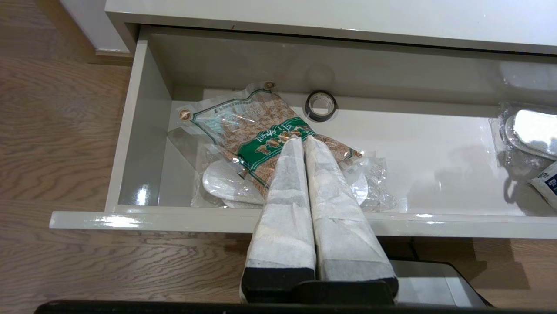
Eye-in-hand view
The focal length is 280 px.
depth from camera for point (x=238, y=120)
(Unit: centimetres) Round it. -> 56
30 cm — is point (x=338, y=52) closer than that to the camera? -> no
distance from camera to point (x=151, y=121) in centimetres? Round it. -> 49
